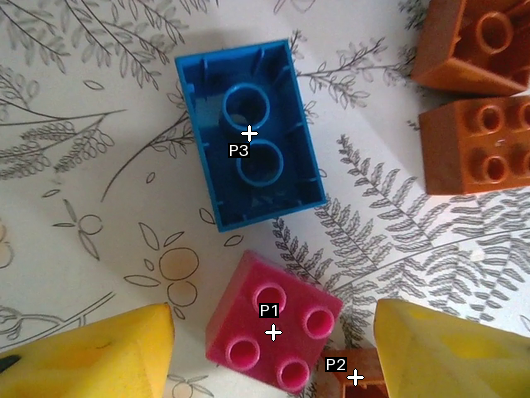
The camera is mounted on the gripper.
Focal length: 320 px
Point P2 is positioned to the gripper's right.
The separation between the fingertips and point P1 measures 0.4 centimeters.
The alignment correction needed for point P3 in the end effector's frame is 0.7 centimeters to the left and 4.9 centimeters up.
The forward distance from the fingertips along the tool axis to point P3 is 2.1 centimeters.
